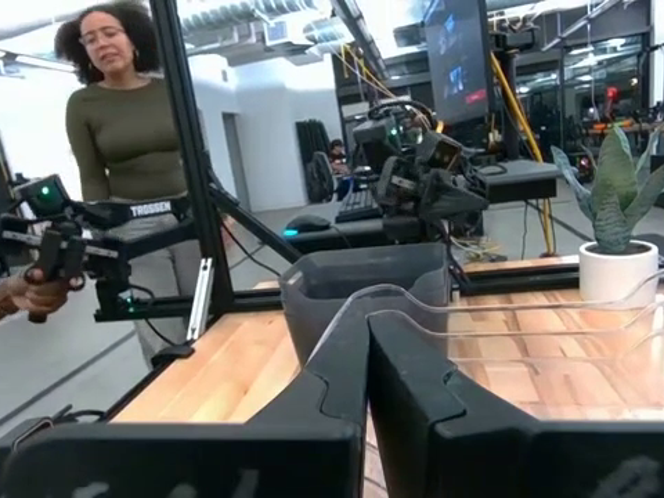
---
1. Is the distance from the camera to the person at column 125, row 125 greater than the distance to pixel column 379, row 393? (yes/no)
yes
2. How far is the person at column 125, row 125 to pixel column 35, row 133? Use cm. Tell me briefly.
Roughly 356 cm in a straight line.
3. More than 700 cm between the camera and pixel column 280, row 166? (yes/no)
no
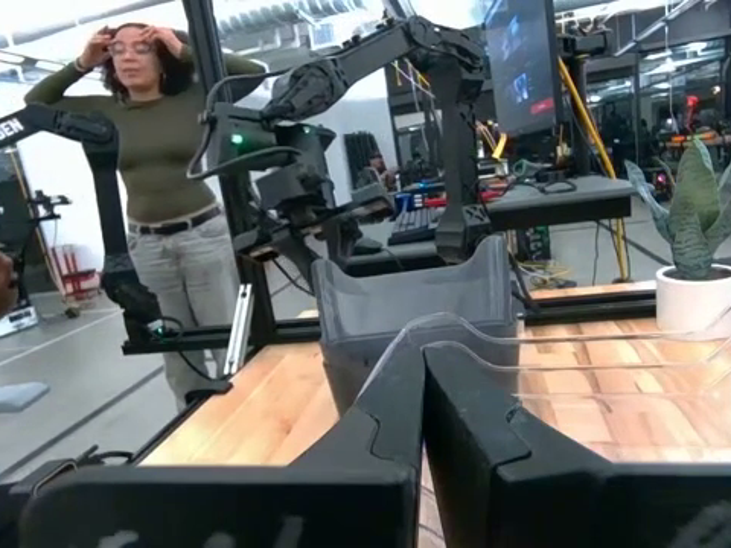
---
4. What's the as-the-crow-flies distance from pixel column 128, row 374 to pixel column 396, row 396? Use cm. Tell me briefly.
Somewhere around 347 cm.
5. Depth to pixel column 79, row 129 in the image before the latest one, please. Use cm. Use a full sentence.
The camera is 118 cm from pixel column 79, row 129 in the image before the latest one.
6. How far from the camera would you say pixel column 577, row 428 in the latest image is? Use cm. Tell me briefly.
It's about 45 cm away.
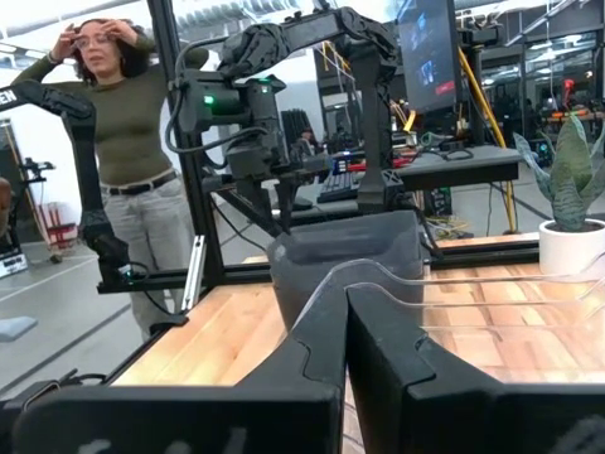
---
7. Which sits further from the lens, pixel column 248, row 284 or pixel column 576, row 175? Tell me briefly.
Pixel column 248, row 284 is further.
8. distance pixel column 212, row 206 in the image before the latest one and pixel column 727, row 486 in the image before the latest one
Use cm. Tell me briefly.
It comes to 134 cm.
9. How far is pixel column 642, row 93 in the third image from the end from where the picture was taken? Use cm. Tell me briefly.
It's about 438 cm away.
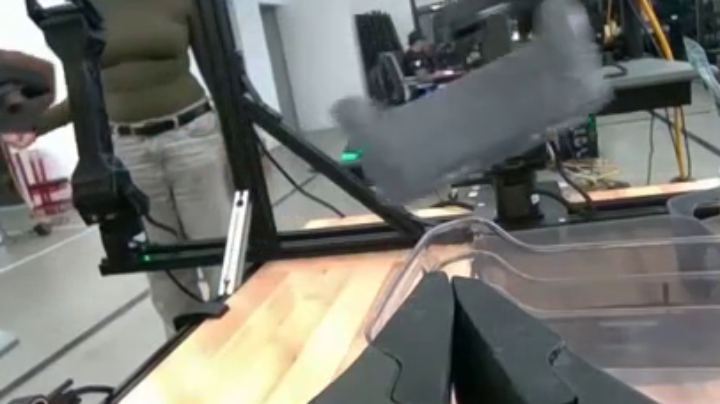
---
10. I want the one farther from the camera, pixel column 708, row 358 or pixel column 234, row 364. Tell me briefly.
Probably pixel column 234, row 364.
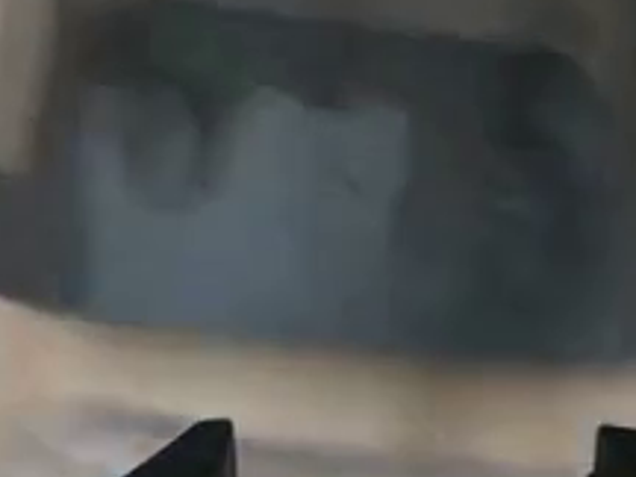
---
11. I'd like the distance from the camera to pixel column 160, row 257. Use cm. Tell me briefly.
32 cm or so.
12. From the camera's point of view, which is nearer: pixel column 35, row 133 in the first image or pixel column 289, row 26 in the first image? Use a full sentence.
It looks like pixel column 35, row 133 in the first image is nearer.
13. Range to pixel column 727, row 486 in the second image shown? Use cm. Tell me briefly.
Roughly 3 cm from the viewpoint.
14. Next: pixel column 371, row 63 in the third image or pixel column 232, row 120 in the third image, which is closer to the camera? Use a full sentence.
Pixel column 232, row 120 in the third image is in front.
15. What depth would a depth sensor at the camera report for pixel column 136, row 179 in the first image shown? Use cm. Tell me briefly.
Roughly 122 cm from the viewpoint.
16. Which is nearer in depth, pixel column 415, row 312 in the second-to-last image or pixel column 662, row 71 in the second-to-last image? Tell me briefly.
Pixel column 415, row 312 in the second-to-last image, I think.
